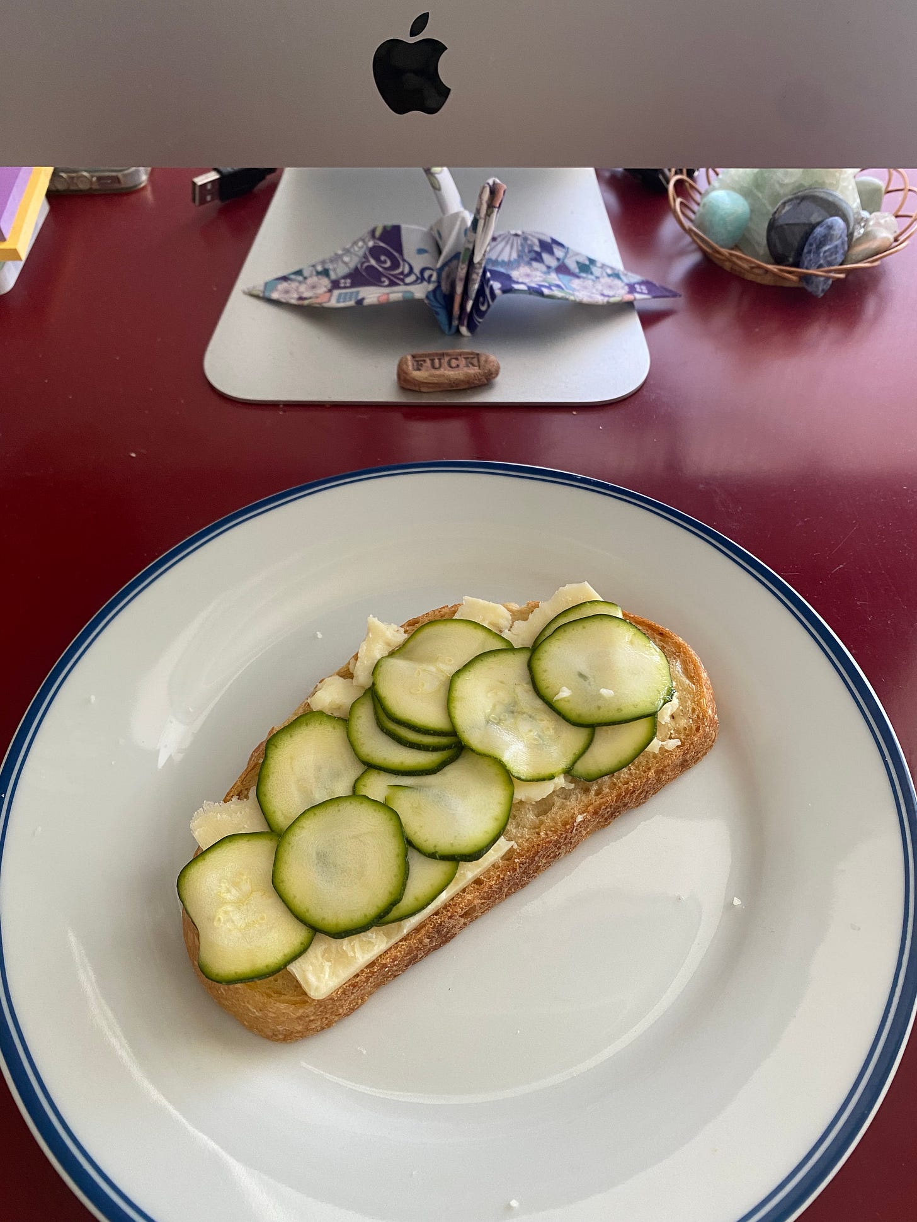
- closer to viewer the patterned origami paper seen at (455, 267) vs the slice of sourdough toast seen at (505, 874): The slice of sourdough toast
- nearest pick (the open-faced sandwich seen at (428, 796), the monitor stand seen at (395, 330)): The open-faced sandwich
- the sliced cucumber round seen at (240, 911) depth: 300 millimetres
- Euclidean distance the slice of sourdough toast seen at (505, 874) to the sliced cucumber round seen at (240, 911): 76 millimetres
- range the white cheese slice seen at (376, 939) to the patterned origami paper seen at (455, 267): 258 millimetres
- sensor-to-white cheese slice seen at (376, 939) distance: 305 millimetres
